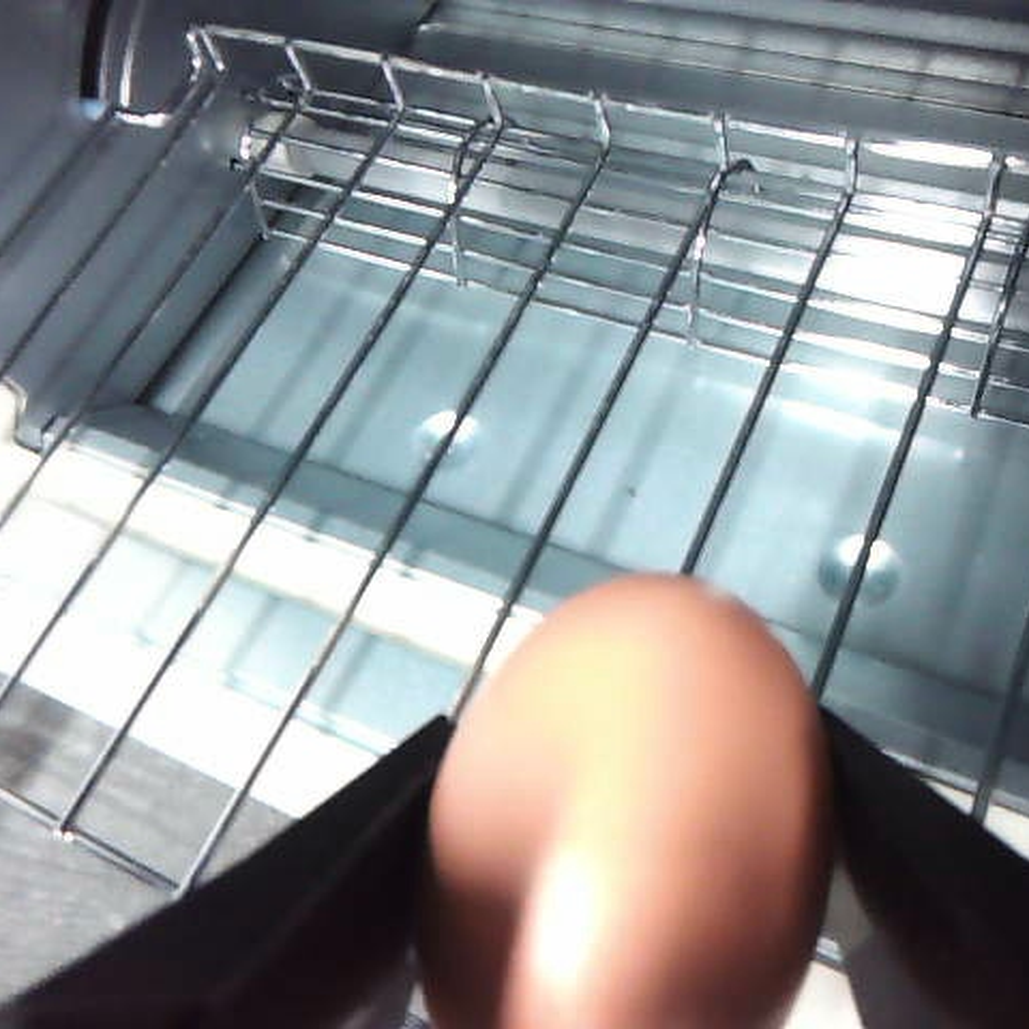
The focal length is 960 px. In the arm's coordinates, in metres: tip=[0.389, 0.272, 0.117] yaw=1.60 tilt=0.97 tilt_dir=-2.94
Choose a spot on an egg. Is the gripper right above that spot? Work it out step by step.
Egg: at (633, 815)
Spot straight below the gripper: (635, 743)
Gap right in the picture: about 0.008 m
Gap up in the picture: about -0.018 m
Picture right, in the arm's axes = (cos(yaw), sin(yaw)) = (cos(1.60), sin(1.60)) = (-0.029, 1.000)
Picture up, in the arm's axes = (-sin(yaw), cos(yaw)) = (-1.000, -0.029)
Move = gap right * picture right + gap up * picture up = 0.008 * (-0.029, 1.000) + (-0.018) * (-1.000, -0.029) = (0.018, 0.009) m
Goal = tip + move = (0.389, 0.272) + (0.018, 0.009) = (0.407, 0.281) m
Length of the move = sqrt(0.018^2 + 0.009^2) = 0.02012 m
Lined up (within 0.02 m)? 0.02012 >= 0.02, so no
